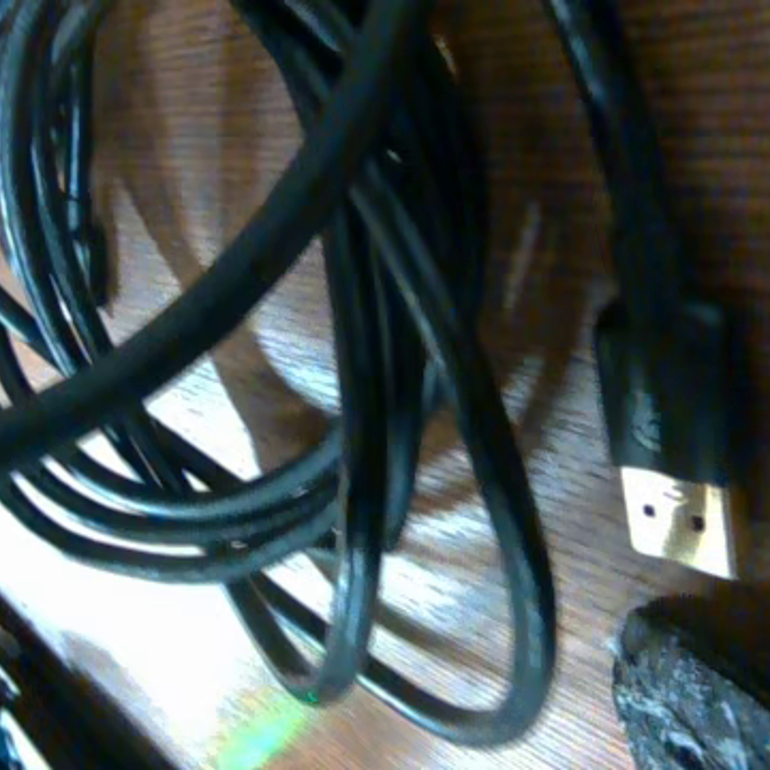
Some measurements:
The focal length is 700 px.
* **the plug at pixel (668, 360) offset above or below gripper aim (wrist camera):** 42 millimetres up
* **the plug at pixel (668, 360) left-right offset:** 39 millimetres right
